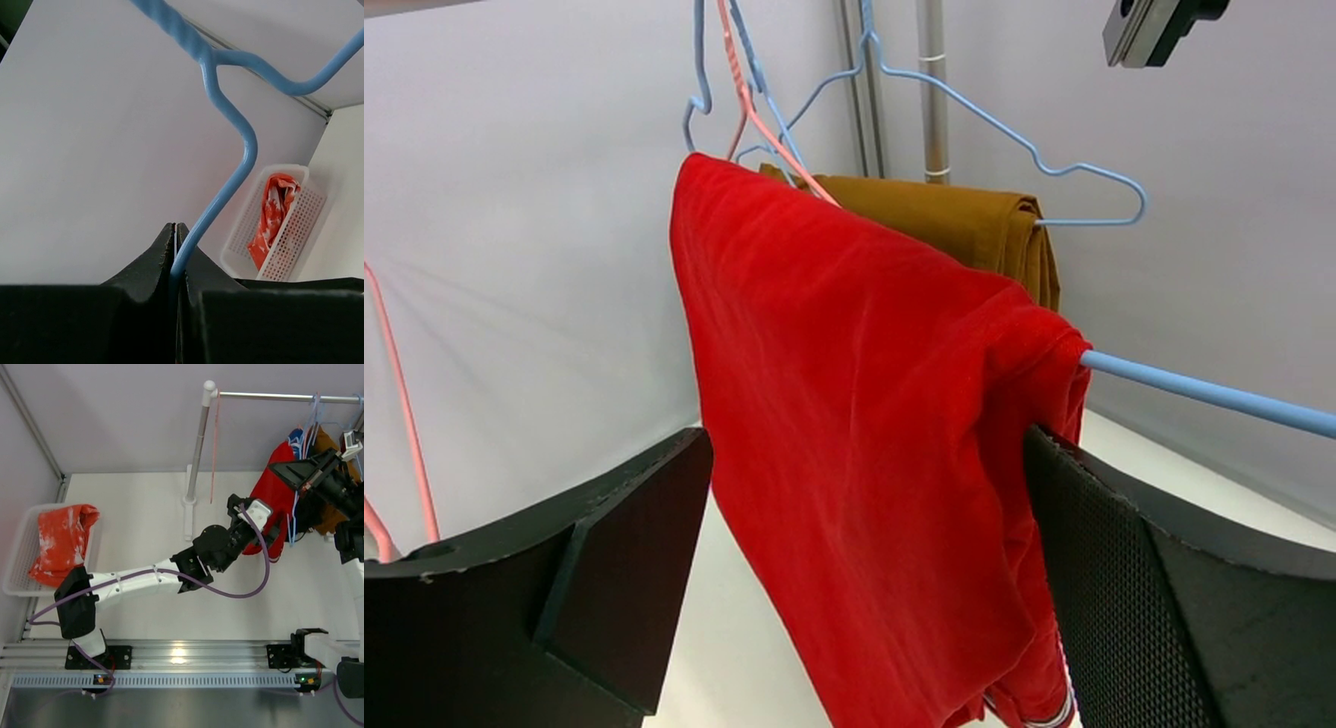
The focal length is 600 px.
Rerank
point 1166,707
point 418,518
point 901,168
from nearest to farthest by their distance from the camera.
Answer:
point 1166,707 → point 418,518 → point 901,168

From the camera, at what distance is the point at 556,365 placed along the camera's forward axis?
595 mm

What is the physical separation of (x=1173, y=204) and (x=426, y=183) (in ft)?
2.034

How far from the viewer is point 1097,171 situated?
0.542 meters

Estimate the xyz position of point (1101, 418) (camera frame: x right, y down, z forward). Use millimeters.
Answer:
(257, 58, 624)

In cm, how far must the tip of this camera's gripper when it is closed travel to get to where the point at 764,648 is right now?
39.8

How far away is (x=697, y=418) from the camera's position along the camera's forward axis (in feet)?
2.441

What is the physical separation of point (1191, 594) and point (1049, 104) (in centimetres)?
57.4

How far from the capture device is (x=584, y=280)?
58.3cm

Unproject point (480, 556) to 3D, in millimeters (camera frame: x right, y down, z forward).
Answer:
(-45, 23, 69)

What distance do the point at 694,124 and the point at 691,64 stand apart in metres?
0.056

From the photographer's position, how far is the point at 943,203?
1.598 feet

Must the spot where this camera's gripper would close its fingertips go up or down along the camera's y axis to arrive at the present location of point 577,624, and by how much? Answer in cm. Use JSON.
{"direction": "down", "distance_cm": 1.8}

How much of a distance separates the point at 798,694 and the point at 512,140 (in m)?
0.507

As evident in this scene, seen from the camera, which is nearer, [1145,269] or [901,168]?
[1145,269]

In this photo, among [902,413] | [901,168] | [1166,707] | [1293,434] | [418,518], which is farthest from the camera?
[901,168]

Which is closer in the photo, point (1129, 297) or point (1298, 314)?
point (1298, 314)

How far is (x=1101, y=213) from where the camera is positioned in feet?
1.866

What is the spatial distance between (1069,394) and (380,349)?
570 millimetres

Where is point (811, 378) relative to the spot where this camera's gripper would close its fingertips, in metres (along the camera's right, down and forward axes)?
(-0.015, -0.015, 0.035)

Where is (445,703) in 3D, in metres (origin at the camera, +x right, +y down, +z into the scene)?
(-0.044, 0.036, 0.063)

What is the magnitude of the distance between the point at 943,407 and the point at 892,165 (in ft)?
2.201

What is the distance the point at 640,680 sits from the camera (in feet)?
0.346

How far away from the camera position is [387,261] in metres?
0.468

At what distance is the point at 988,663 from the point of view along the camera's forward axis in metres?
0.141

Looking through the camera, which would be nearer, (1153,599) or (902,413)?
(1153,599)

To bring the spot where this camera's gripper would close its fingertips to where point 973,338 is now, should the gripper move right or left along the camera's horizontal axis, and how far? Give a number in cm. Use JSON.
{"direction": "right", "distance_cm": 2.5}
